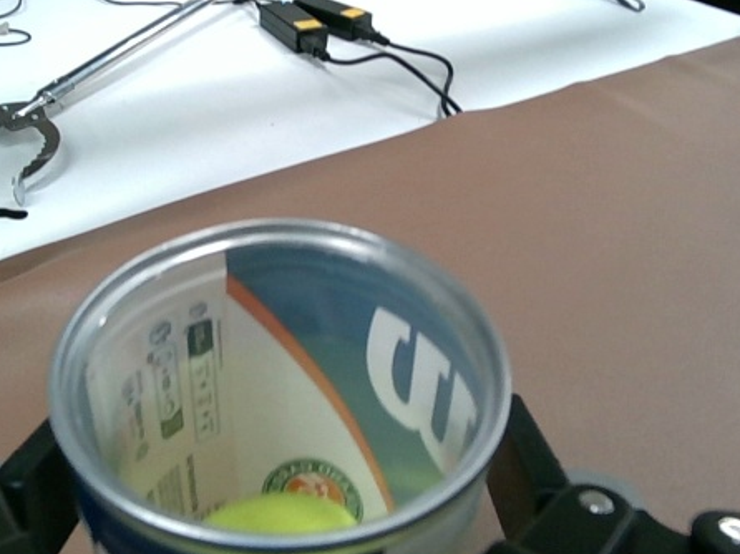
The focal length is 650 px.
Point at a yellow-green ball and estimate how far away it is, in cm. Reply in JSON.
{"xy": [269, 513], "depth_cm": 16.9}
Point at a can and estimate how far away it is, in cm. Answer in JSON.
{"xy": [261, 355], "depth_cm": 16.6}
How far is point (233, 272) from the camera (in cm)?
15.9
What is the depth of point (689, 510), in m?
0.308
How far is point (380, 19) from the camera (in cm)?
88.0
